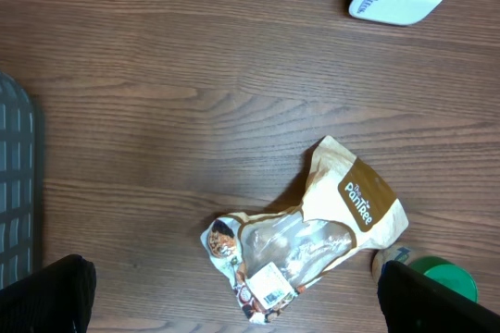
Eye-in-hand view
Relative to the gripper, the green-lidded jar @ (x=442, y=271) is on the right.
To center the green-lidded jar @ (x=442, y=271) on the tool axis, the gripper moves 21 cm right and 15 cm down.
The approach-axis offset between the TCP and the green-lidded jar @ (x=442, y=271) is 15 cm.
